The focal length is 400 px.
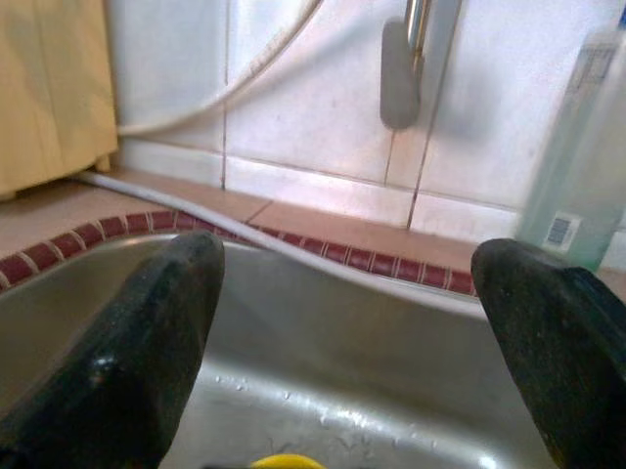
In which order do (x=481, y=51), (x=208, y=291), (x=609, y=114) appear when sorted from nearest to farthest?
(x=208, y=291) < (x=609, y=114) < (x=481, y=51)

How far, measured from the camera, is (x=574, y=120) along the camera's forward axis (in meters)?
0.271

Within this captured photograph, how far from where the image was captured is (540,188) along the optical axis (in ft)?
0.979

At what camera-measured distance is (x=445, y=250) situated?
1.126 ft

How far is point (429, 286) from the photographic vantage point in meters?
0.296

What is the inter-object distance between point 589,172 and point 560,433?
0.855ft

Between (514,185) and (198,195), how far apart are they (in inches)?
11.58

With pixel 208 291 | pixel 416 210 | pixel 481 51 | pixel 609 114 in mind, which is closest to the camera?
pixel 208 291

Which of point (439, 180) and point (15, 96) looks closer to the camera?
point (15, 96)

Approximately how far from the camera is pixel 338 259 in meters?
0.313

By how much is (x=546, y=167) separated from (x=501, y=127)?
0.181 ft

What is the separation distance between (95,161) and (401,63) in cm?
30.4

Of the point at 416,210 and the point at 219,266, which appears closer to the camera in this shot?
the point at 219,266

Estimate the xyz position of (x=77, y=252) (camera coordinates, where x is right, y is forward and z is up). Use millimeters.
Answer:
(-171, 286, -17)

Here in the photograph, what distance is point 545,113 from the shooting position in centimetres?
31.8

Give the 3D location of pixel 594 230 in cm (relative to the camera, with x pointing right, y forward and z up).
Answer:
(20.5, 28.0, 0.0)

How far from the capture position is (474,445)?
32.2 cm

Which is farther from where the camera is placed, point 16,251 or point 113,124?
point 113,124

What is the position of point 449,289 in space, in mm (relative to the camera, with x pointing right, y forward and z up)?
(104, 294, -45)

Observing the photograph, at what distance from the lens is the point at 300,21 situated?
11.77 inches

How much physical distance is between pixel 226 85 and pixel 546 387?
36.7 cm

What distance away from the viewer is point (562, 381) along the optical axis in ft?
0.224

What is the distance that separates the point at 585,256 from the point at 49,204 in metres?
0.427
